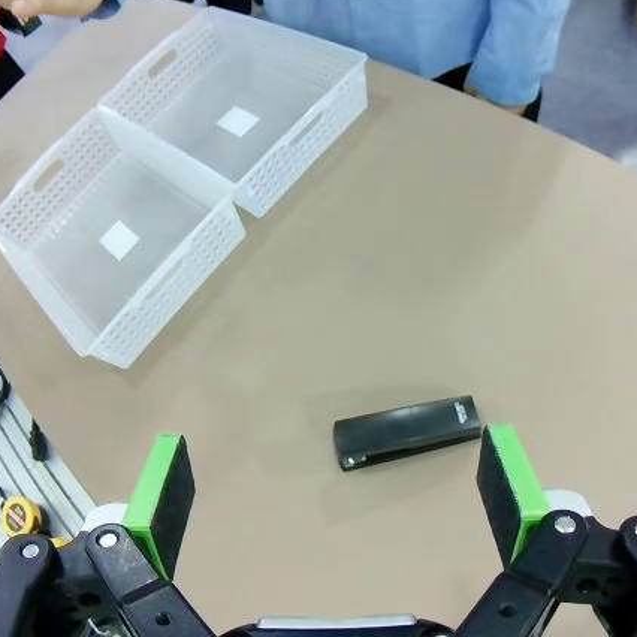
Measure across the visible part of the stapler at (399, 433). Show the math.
Physical size ≈ 11.3 cm
Opposite edges: (334, 447), (477, 418)
Size in the image = √((477 − 334)² + (447 − 418)²) = 146 px
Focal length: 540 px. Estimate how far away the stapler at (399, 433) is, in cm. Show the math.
Distance from the camera = focal length × physical size ÷ size in the image = 540 × 11.3 ÷ 146 = 41.8 cm
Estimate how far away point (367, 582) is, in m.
0.39
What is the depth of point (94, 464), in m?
0.49
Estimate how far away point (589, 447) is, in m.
0.40
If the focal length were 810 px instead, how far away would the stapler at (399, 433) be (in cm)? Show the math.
Distance from the camera = focal length × physical size ÷ size in the image = 810 × 11.3 ÷ 146 = 62.7 cm
